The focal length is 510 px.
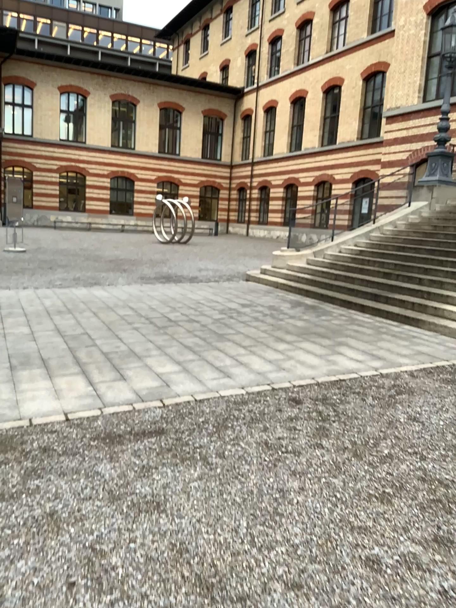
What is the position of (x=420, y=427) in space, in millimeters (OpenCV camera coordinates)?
(1396, 940, 3672)

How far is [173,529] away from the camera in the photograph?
241 cm

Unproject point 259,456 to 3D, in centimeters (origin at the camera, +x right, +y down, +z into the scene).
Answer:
(20, 100, 319)

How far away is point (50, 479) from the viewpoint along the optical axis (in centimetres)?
284

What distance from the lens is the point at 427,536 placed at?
95.3 inches

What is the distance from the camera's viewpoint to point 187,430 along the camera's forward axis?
3.56 m

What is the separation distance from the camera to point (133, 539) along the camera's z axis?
233cm

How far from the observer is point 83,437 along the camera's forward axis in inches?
134

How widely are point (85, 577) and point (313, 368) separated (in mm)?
3264

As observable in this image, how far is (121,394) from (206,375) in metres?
0.86

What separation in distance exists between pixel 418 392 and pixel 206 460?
2225mm

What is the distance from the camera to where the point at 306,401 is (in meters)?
4.18

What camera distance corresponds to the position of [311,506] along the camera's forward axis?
2645mm

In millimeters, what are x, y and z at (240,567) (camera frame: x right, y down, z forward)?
(54, 1150, 2164)

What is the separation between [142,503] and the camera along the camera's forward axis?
8.61 feet

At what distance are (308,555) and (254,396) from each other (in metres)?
2.02
